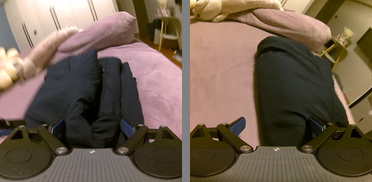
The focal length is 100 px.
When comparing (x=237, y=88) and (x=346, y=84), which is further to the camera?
(x=346, y=84)

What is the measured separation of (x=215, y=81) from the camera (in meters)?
0.22

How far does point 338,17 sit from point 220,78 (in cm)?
332.5

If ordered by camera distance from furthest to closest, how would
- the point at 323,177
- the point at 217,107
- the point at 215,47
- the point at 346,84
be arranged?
the point at 346,84
the point at 215,47
the point at 217,107
the point at 323,177

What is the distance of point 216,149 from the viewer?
0.166 feet

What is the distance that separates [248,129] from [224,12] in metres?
0.65

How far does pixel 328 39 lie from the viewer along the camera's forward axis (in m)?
0.71

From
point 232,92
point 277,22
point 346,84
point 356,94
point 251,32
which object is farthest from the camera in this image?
point 346,84

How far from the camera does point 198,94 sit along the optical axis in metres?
0.17

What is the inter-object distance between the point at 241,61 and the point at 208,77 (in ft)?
0.40

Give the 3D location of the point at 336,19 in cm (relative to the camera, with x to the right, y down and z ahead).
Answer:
(161.1, -201.2, 214.3)

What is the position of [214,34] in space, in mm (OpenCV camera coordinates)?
(-280, -243, 334)

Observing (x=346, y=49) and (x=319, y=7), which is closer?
(x=346, y=49)

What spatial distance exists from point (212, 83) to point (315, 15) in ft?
13.85

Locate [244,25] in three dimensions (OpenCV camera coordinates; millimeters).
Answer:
(-216, -406, 523)

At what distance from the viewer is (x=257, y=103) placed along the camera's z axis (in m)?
0.24

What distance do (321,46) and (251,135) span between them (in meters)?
0.79

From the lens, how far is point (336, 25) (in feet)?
7.10

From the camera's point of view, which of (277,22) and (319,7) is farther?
(319,7)

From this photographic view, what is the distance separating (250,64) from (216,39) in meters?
0.20

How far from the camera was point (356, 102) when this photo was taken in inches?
50.79

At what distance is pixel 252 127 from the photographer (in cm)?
19.8

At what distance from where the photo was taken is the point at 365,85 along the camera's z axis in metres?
1.42
